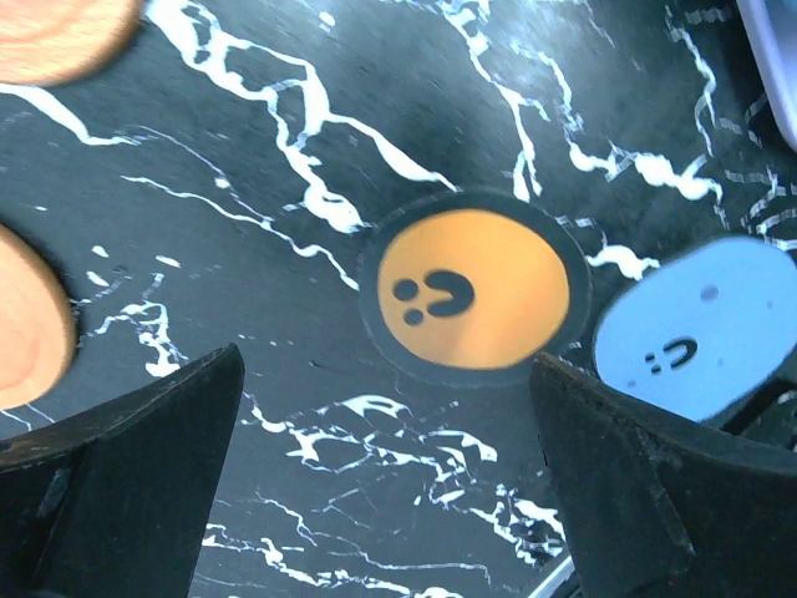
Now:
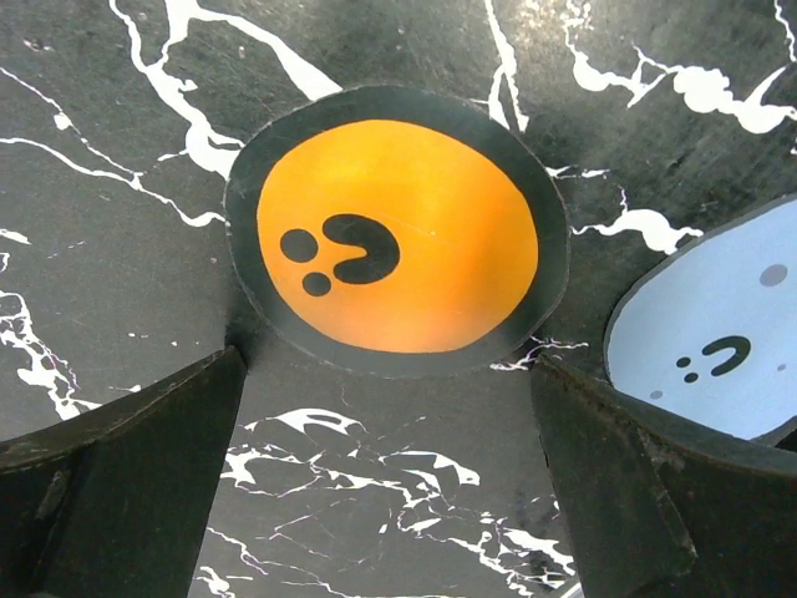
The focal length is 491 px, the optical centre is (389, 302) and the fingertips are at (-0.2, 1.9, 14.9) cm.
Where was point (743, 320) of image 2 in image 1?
[690, 326]
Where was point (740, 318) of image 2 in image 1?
[688, 325]
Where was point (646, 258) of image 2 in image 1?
[622, 282]
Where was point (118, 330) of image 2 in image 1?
[231, 333]
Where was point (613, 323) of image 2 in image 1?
[598, 327]
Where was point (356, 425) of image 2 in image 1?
[404, 409]
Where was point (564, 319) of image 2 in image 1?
[564, 326]
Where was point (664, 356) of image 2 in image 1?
[635, 353]
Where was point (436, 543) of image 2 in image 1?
[459, 514]
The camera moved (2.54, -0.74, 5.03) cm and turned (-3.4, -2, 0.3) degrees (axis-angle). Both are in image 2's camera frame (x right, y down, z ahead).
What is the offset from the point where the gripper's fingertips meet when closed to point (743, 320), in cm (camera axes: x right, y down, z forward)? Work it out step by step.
In image 1: (690, 326)
Lens distortion: small
With the camera's turn undone = (690, 326) rotated by (3.4, 2, -0.3) degrees = (714, 295)
Shift in x = 714 - 743 = -29 px
Pixels from centre = 714 - 389 = 325 px
Depth = (focal length * move right - pixels from centre * move ahead) / shift = (491 * 2.54 - 325 * 5.03) / (-29) = (1247.14 - 1634.75) / (-29) = -387.61 / (-29) = 13.4 cm
Right of the camera ≈ 9.8 cm
Down from the camera ≈ 0.5 cm
Offset = (right, down, depth) - fingertips = (9.8, 0.5, 13.4) - (-0.2, 1.9, 14.9) = (10.0, -1.4, -1.5) cm
Between the fingers? no
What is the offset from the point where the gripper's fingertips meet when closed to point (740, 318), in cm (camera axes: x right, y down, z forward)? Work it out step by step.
In image 1: (688, 325)
Lens distortion: small
With the camera's turn undone = (688, 325) rotated by (3.4, 2, -0.3) degrees = (712, 294)
Shift in x = 712 - 740 = -28 px
Pixels from centre = 712 - 389 = 323 px
Depth = (focal length * move right - pixels from centre * move ahead) / shift = (491 * 2.54 - 323 * 5.03) / (-28) = (1247.14 - 1624.69) / (-28) = -377.55 / (-28) = 13.5 cm
Right of the camera ≈ 9.8 cm
Down from the camera ≈ 0.4 cm
Offset = (right, down, depth) - fingertips = (9.8, 0.4, 13.5) - (-0.2, 1.9, 14.9) = (10.0, -1.5, -1.4) cm
Between the fingers? no
